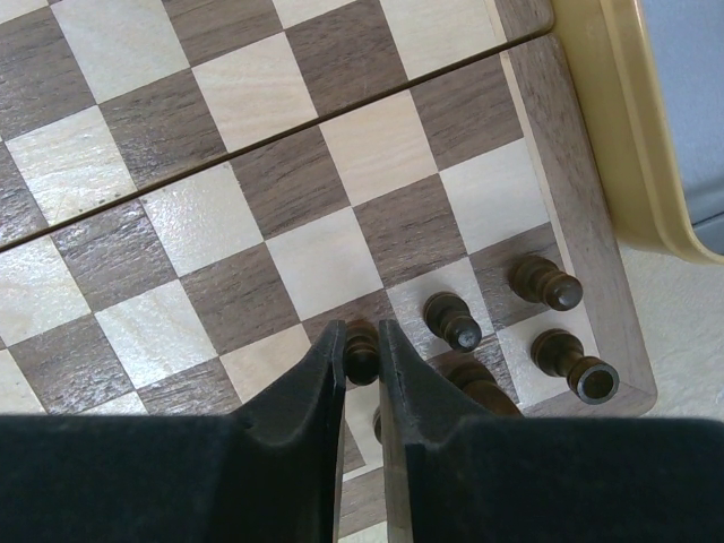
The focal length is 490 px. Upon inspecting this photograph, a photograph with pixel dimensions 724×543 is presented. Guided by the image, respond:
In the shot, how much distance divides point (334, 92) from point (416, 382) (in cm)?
10.0

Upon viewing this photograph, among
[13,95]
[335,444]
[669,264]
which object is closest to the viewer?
[335,444]

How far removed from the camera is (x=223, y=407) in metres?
0.170

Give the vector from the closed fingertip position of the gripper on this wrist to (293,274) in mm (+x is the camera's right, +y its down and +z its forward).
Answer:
(-23, -17, 14)

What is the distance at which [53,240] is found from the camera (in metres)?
0.156

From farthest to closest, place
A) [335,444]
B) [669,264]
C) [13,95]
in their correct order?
1. [669,264]
2. [13,95]
3. [335,444]

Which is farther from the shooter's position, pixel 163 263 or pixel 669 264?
pixel 669 264

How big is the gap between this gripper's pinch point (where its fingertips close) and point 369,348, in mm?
17

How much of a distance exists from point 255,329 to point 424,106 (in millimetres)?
92

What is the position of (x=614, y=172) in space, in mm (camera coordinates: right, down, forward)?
(84, -33, 161)

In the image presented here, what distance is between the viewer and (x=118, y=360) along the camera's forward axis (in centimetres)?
16.4

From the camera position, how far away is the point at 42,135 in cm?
15.0

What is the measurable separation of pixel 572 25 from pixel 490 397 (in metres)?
0.120

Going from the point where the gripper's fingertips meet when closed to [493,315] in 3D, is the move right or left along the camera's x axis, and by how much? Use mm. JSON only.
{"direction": "right", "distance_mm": 46}

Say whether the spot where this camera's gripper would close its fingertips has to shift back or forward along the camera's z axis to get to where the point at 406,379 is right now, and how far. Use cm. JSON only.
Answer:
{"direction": "back", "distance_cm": 5.4}

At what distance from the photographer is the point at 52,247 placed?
156 millimetres

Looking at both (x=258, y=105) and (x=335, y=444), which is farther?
(x=258, y=105)

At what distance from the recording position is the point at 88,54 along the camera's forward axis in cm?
14.7

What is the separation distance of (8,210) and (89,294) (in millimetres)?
35

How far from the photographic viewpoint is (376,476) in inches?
7.10

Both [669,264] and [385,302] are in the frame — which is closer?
[385,302]

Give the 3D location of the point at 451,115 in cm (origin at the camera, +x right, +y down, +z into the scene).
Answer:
(2.9, -5.0, 15.8)

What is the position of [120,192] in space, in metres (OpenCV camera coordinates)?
(-0.076, -0.025, 0.155)

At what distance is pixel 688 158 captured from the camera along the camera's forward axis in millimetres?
190

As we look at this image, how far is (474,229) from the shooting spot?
0.544 feet

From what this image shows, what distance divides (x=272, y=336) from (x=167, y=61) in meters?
0.092

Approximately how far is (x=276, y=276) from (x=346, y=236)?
1.05 inches
